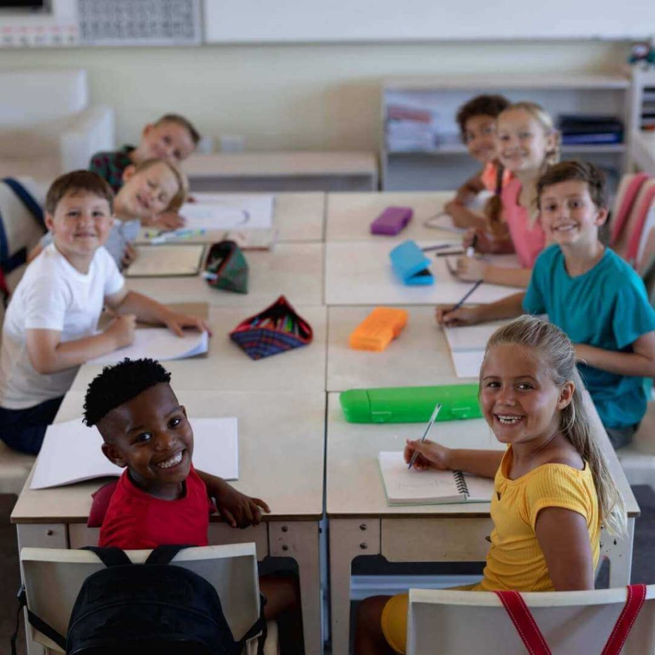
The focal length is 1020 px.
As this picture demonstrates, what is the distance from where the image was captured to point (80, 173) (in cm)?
262

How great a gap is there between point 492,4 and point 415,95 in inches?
24.0

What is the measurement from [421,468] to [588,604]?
0.60 metres

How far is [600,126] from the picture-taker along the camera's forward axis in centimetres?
526

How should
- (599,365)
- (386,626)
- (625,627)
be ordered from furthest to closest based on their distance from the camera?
1. (599,365)
2. (386,626)
3. (625,627)

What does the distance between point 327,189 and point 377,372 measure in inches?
117

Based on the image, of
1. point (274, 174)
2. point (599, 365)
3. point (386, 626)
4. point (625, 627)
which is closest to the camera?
point (625, 627)

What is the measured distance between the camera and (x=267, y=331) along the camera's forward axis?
251cm

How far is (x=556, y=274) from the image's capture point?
2.54 m

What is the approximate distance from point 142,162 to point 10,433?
125cm

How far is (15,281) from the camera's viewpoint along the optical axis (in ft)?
11.0

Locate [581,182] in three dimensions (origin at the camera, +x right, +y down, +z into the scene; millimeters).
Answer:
(612, -349, 2467)

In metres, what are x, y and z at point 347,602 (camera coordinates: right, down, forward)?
(0.04, 0.52, 1.95)

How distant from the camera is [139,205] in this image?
3.31 meters

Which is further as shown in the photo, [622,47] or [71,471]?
[622,47]

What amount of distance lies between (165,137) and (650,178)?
1.75 metres

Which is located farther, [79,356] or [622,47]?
[622,47]

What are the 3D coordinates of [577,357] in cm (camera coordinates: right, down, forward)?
(57, 7, 234)

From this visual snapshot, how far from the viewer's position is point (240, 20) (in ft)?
17.5

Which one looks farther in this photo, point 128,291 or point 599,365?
point 128,291

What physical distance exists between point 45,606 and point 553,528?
2.68ft

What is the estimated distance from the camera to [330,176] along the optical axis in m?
5.20

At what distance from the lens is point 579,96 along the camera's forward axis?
217 inches
